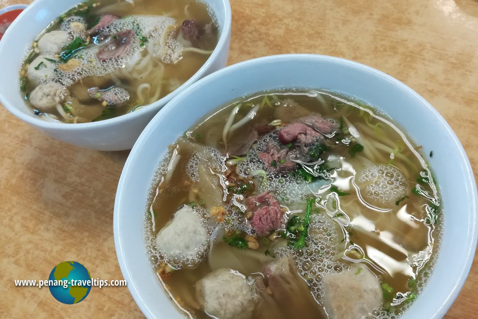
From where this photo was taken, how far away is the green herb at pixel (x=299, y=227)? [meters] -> Maybe 0.248 meters.
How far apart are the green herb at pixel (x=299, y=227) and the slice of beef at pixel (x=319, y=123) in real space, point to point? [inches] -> Roughly 2.7 inches.
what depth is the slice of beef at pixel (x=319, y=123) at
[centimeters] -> I'd estimate 27.7 centimeters.
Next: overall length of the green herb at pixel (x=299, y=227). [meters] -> Roughly 0.029 meters at its longest.
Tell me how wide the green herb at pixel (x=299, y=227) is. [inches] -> Somewhere near 0.5 inches.
